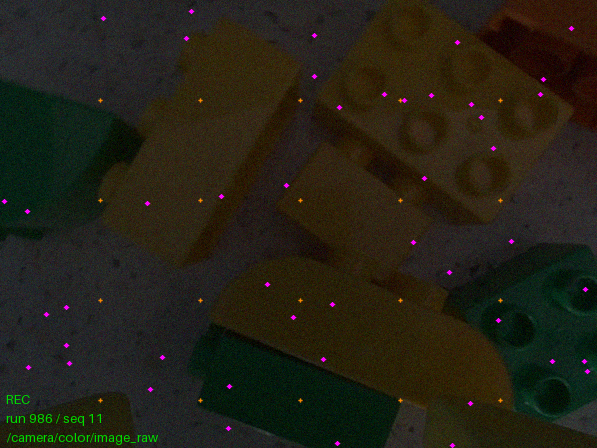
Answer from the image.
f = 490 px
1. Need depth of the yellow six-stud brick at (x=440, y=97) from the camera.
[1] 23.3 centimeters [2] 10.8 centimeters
2
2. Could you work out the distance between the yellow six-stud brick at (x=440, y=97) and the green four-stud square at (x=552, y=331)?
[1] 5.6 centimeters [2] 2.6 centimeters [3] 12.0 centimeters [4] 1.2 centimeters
1
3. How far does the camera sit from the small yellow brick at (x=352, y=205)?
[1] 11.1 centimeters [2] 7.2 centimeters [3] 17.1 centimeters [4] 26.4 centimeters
1
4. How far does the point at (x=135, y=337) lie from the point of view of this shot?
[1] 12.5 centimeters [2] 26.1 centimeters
1
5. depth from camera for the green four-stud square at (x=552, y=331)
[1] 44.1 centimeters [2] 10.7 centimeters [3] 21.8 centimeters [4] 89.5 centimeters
2
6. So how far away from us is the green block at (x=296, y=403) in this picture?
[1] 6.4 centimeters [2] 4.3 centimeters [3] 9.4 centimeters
3
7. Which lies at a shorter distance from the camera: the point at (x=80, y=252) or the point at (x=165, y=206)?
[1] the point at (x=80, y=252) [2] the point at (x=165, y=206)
2
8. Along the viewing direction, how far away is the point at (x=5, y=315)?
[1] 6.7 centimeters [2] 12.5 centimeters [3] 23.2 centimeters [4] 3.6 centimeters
2
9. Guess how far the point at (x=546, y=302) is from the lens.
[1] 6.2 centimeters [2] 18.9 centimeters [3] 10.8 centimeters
3
